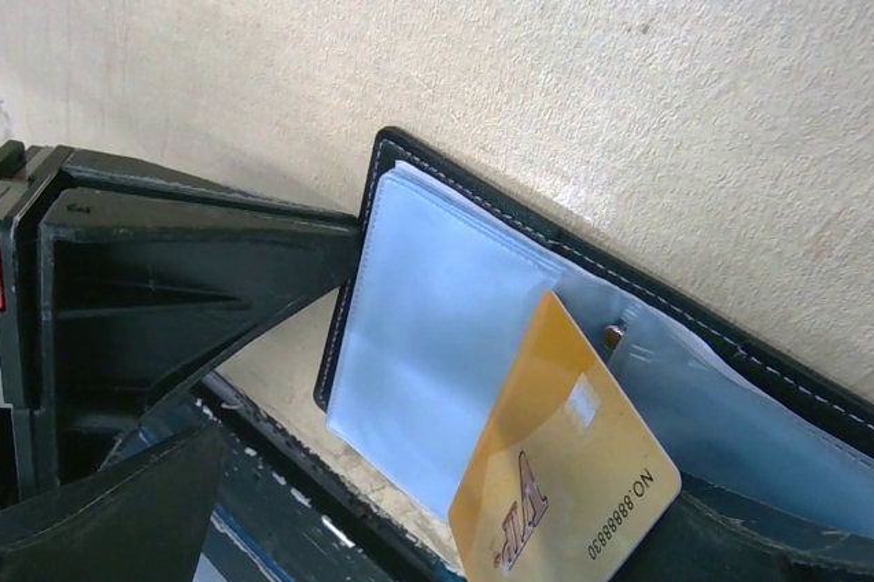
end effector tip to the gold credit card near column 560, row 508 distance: 4.4 centimetres
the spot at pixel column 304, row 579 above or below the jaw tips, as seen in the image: below
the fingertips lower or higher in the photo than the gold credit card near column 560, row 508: higher
